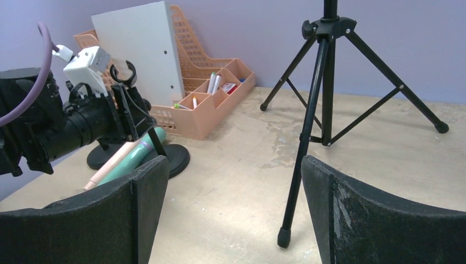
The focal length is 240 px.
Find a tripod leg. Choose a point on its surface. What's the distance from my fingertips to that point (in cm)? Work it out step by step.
Where the fingertips would meet: at (234, 160), depth ≈ 15.0 cm
Tripod leg: at (285, 230), depth ≈ 33.9 cm
Ahead = object depth - fingertip depth = 33.9 - 15.0 = 18.9 cm
Right of the fingertips ≈ 7.0 cm
Down from the fingertips ≈ 12.0 cm
Distance = sqrt(ahead^2 + right^2 + down^2) = sqrt(18.9^2 + 7.0^2 + 12.0^2) = 23.5 cm
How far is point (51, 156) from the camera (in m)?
0.310
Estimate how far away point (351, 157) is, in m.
0.459
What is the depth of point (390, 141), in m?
0.474
